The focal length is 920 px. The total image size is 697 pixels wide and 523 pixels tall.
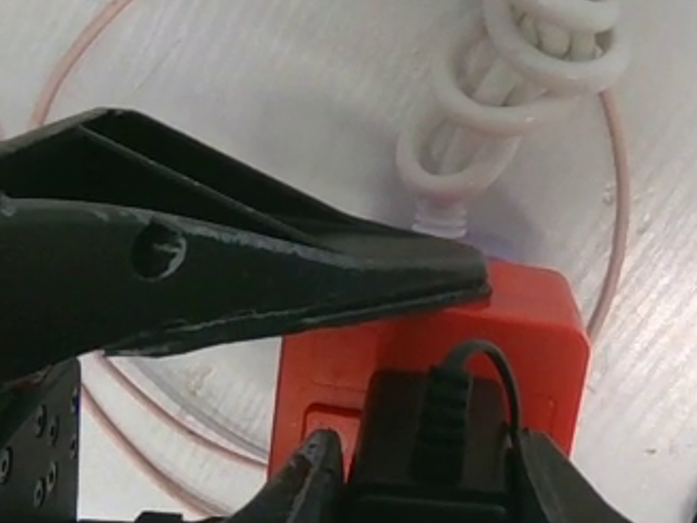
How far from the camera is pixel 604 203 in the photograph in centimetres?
25.4

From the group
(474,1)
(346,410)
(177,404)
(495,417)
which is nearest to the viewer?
(495,417)

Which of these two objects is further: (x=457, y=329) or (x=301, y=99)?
(x=301, y=99)

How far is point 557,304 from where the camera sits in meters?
0.18

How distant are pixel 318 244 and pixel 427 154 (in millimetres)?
119

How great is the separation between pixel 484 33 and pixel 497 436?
13.6 cm

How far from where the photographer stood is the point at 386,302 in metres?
0.15

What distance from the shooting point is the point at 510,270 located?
8.16 inches

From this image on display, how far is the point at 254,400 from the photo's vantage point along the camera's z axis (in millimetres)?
280

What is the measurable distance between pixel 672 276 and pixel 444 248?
0.12m

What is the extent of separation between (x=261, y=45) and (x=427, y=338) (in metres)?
0.12

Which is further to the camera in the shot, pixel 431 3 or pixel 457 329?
pixel 431 3

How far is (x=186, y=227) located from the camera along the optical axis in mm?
125

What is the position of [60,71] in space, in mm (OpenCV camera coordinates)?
(-79, -52, 269)

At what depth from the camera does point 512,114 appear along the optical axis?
23.6 cm

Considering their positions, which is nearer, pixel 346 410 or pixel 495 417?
pixel 495 417

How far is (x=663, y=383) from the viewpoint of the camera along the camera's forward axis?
0.848 feet

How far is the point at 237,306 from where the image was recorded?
12.9 centimetres

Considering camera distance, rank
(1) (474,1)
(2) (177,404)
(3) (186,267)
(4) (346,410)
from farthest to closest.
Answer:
(2) (177,404)
(1) (474,1)
(4) (346,410)
(3) (186,267)

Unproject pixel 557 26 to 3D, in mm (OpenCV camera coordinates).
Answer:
(50, -56, 220)

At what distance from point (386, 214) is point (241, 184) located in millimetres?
106

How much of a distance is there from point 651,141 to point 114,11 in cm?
15.2

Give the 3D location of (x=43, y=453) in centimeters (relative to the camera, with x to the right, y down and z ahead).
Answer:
(-5.5, 3.5, 17.2)
